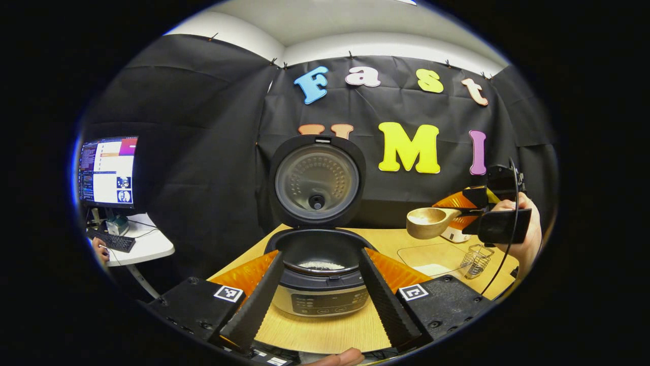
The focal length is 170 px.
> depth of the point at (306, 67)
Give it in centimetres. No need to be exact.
It's about 87 cm away.
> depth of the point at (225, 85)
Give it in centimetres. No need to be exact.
It's about 64 cm away.
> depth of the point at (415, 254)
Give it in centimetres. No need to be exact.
It's about 46 cm away.
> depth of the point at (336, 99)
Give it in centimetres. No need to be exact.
It's about 83 cm away.
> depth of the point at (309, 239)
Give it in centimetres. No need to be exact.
It's about 34 cm away.
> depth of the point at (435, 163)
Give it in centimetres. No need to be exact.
It's about 67 cm away.
